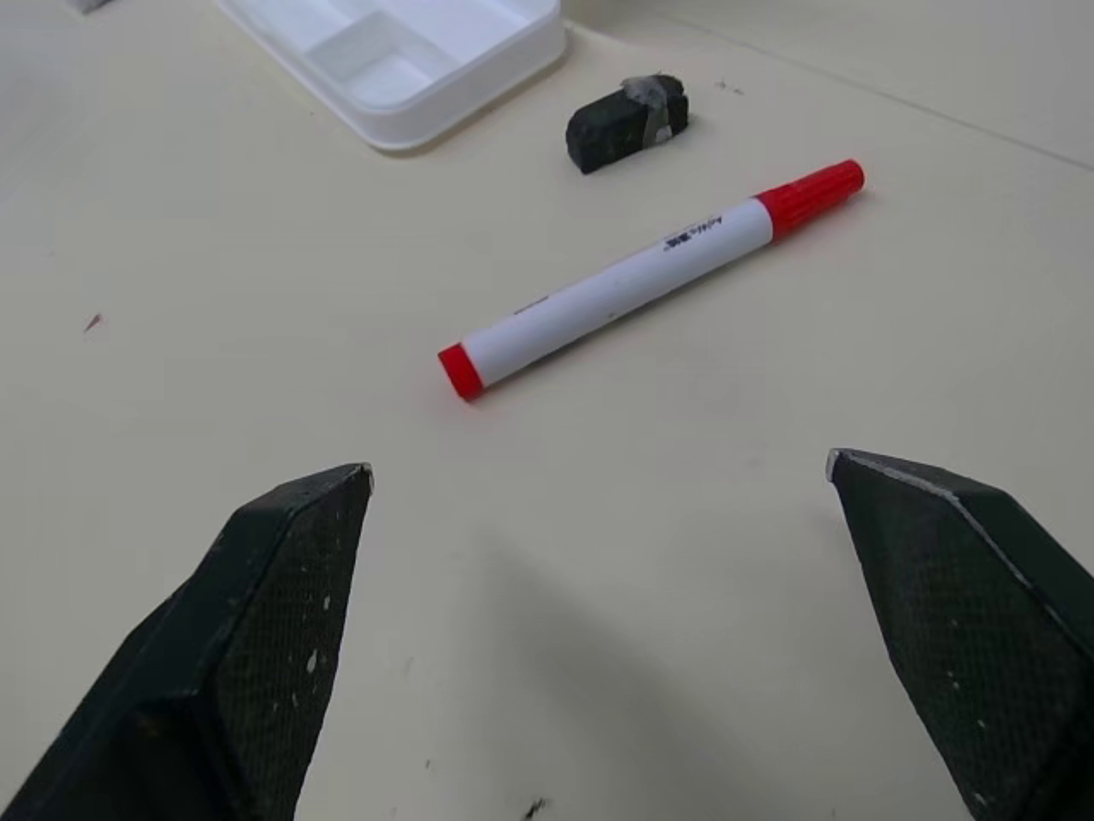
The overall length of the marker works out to 13 centimetres.
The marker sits 17 centimetres from the camera.
